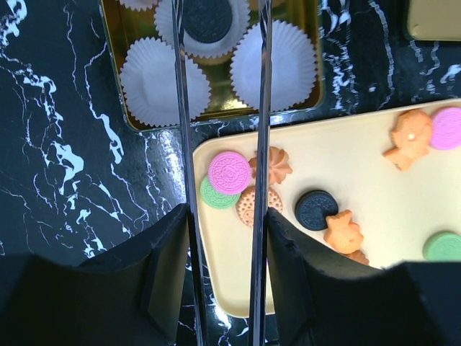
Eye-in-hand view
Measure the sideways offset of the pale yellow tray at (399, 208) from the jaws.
Estimate: 191 mm to the right.
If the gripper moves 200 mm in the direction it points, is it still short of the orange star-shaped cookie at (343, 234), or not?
no
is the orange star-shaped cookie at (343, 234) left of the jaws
no
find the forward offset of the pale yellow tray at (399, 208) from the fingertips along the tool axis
The pale yellow tray at (399, 208) is 95 mm ahead.
